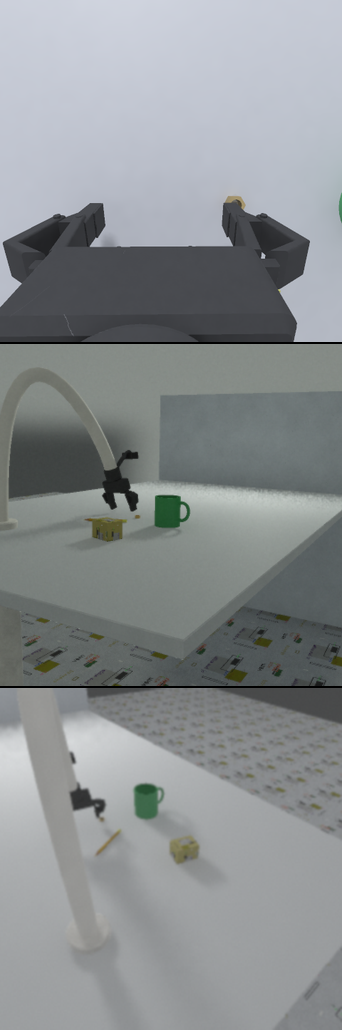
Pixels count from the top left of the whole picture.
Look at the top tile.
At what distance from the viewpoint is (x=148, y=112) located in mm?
188

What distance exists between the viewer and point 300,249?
4.14 inches

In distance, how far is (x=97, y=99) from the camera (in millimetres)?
186

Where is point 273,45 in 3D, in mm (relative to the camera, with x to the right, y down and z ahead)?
(104, -127, 197)

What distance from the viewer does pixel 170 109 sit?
0.189 metres

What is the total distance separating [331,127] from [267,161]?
78 mm

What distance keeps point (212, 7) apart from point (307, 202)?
216 millimetres

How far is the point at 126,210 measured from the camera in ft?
0.602

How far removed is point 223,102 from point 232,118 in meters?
0.017

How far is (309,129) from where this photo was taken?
0.196 m

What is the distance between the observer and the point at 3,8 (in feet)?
0.607

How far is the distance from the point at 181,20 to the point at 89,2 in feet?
0.288

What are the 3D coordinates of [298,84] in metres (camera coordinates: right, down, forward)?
(0.130, -0.088, 0.197)

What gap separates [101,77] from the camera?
7.36 inches
